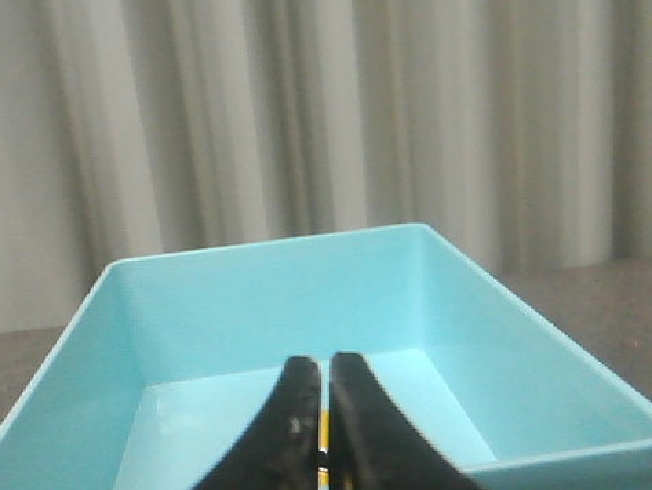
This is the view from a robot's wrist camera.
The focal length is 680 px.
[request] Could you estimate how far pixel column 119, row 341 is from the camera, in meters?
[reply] 0.46 m
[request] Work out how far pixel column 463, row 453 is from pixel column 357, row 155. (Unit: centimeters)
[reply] 35 cm
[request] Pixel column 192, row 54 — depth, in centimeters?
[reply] 68 cm
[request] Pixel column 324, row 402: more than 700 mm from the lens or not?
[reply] no
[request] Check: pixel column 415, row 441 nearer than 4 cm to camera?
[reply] no
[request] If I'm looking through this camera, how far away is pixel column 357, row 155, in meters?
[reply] 0.67 m
